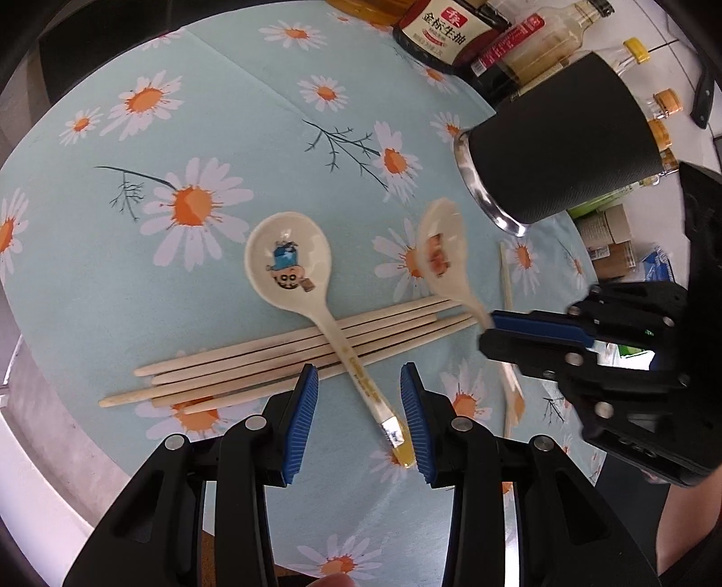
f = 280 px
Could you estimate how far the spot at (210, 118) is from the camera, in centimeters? 12.4 centimeters
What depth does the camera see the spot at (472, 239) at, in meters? 0.198 meters
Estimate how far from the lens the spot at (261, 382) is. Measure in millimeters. 121 millimeters
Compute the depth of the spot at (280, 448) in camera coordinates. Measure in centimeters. 7.0 centimeters
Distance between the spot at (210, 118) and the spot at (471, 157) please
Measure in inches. 8.0 inches
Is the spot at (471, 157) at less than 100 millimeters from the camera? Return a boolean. false
